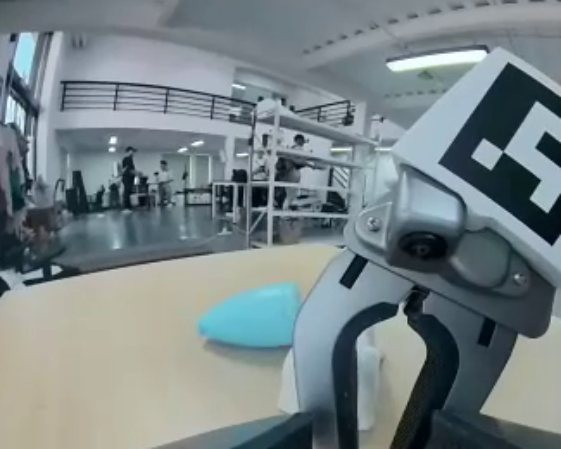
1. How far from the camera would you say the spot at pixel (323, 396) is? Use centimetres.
about 10.8 cm
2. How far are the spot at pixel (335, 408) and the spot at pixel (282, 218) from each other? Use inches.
about 144.0 in
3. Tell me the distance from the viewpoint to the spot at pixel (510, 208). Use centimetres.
about 8.0 cm
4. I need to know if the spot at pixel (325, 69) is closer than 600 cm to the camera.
yes
